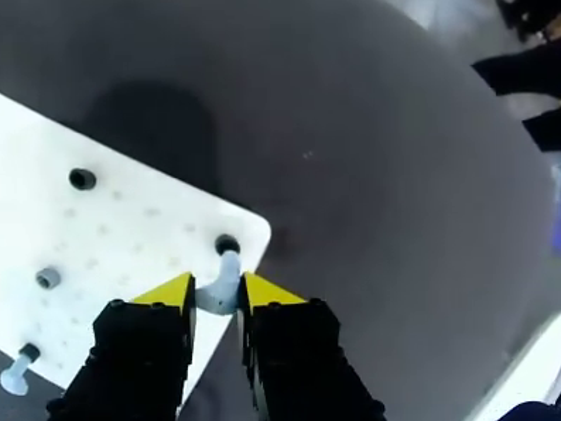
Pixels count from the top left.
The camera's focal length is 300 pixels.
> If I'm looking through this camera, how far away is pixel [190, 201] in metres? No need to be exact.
0.14
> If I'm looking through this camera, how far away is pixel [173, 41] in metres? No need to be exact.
0.14
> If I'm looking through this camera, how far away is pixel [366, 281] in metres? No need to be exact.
0.18
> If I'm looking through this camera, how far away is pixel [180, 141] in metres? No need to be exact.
0.14
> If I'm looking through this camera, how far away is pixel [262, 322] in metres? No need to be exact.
0.10
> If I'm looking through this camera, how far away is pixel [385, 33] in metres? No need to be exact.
0.17
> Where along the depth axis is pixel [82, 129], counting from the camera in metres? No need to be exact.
0.13
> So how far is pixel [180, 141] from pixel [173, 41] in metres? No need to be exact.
0.06
